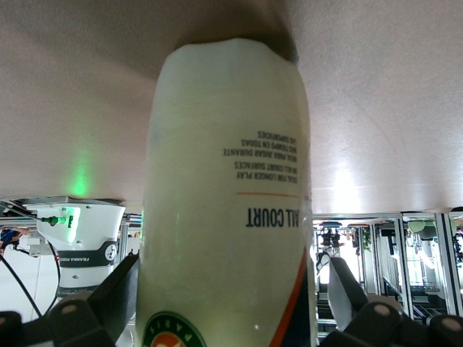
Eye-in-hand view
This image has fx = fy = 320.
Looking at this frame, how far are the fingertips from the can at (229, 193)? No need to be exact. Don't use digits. Eight centimetres
